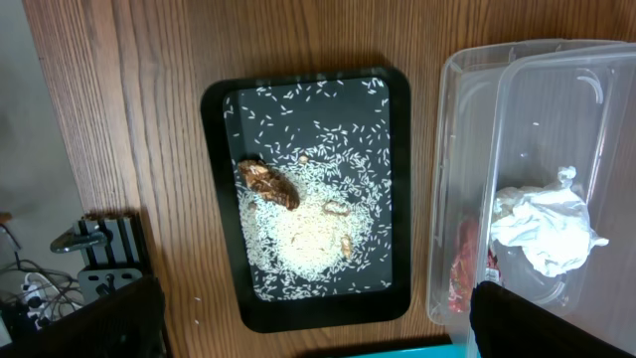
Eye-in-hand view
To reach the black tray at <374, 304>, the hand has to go right.
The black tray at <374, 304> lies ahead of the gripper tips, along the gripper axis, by 21.6cm.
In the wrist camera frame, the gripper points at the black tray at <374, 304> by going down.
